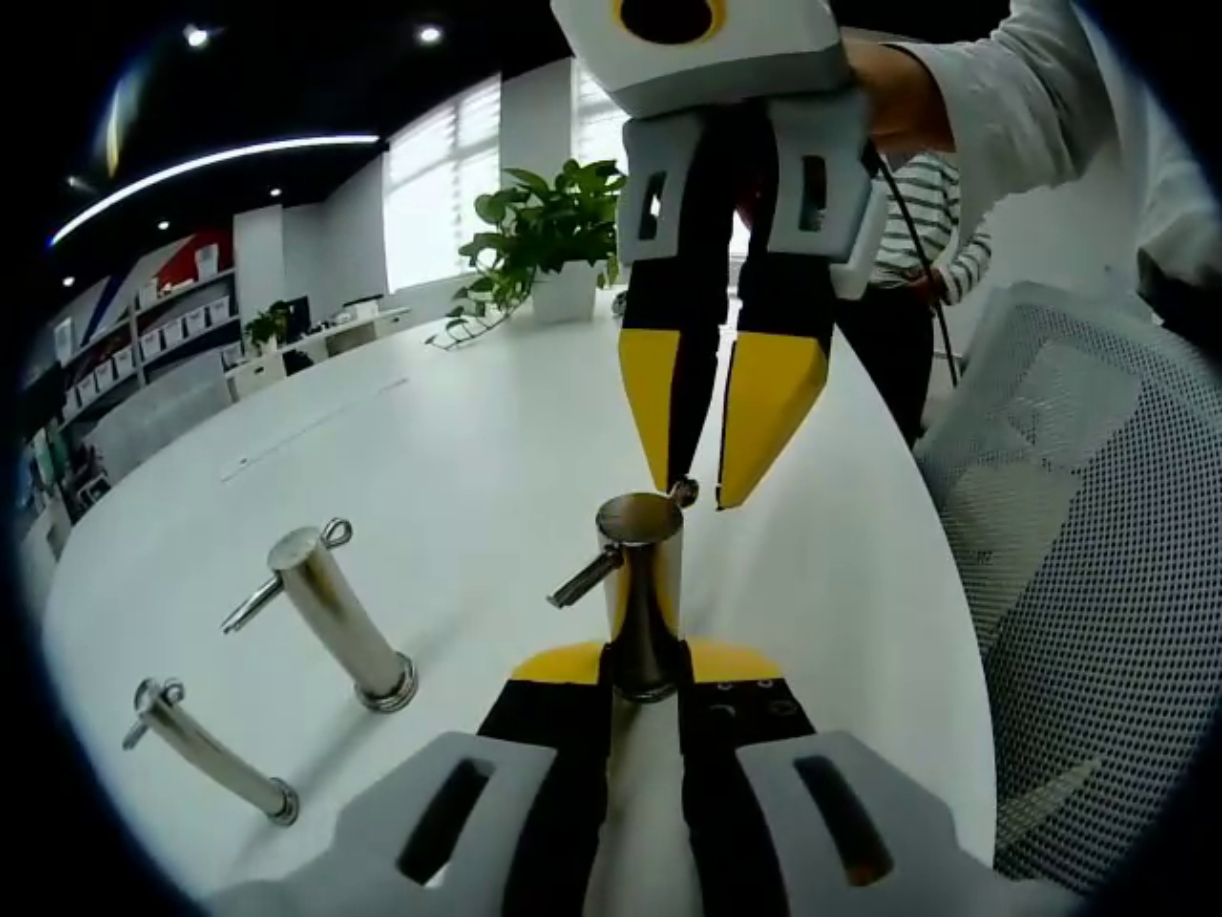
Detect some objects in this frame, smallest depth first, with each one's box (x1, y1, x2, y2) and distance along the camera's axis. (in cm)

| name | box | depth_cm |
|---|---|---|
| green potted plant | [447, 160, 626, 346] | 66.3 |
| white desk | [225, 308, 412, 401] | 284.2 |

